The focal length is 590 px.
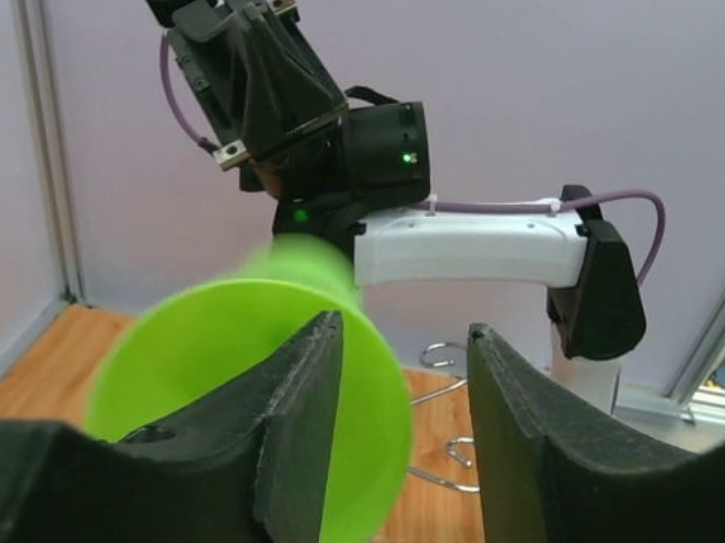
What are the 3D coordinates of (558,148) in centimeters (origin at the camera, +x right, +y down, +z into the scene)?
(26.1, -16.4, 75.9)

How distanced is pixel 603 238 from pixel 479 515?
1.489 feet

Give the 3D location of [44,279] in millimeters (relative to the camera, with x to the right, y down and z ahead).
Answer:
(-492, 11, 941)

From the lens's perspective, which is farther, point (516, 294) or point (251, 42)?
point (516, 294)

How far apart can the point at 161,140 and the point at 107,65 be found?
11.7cm

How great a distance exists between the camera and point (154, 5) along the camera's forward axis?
0.359 meters

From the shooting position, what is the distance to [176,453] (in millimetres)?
65

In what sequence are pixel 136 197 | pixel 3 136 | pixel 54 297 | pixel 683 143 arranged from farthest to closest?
pixel 54 297 > pixel 136 197 > pixel 3 136 > pixel 683 143

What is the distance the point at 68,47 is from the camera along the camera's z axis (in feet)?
2.587

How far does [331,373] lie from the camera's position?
12.8 cm

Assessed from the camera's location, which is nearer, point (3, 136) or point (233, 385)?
point (233, 385)

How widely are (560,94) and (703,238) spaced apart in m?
0.307

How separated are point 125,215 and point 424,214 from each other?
2.076 ft

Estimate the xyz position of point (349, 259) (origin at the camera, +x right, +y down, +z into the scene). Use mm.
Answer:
(-9, -9, 436)

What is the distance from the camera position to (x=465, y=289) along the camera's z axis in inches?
36.20

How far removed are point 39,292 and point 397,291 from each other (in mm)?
552

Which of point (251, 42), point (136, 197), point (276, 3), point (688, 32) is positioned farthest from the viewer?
point (136, 197)

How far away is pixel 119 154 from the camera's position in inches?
34.15

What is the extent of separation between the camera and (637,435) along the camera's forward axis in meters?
0.076

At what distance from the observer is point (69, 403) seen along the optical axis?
2.635ft

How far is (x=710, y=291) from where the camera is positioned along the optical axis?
2.784 ft

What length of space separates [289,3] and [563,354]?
0.359 metres

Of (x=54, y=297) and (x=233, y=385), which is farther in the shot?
(x=54, y=297)
